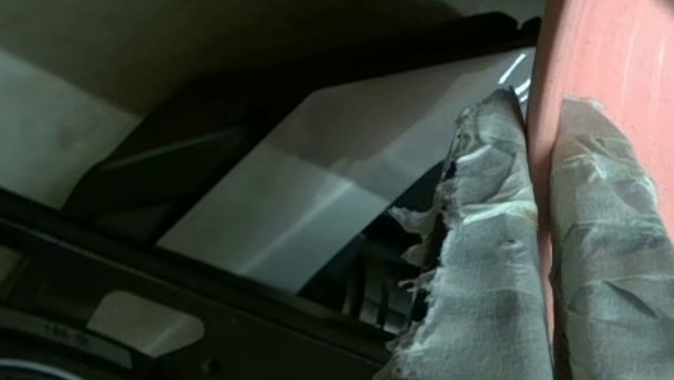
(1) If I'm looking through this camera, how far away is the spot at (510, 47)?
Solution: Around 50.1 centimeters
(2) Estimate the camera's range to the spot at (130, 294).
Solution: Around 26.6 centimeters
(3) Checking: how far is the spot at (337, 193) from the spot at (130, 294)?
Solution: Around 24.0 centimeters
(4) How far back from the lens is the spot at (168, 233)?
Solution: Around 50.2 centimeters
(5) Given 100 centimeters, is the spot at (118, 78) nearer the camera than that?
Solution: Yes
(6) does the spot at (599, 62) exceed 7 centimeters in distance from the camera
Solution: Yes
